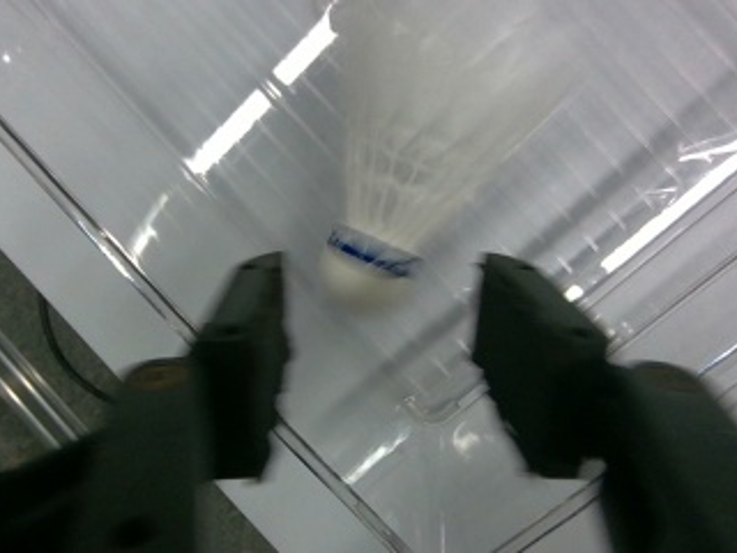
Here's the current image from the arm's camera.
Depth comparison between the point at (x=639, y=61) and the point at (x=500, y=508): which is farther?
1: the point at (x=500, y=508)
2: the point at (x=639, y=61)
1: the point at (x=500, y=508)
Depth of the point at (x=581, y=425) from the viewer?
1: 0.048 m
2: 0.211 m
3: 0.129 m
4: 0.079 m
4: 0.079 m
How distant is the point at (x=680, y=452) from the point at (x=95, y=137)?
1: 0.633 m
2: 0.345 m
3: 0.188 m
3: 0.188 m
